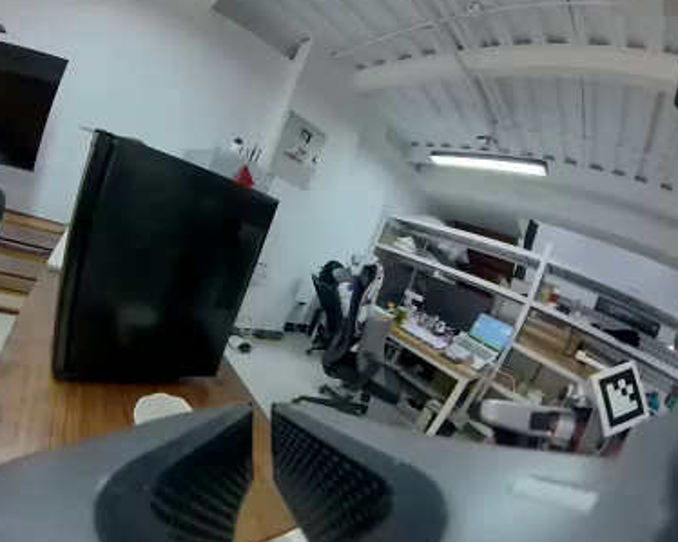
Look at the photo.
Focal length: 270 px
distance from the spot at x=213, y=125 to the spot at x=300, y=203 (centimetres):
103
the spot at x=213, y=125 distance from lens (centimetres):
185
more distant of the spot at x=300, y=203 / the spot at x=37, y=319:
spot at x=300, y=203
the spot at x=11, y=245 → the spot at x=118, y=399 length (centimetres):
184
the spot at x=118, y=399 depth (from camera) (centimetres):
39
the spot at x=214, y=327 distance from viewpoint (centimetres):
55
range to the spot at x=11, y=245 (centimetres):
97
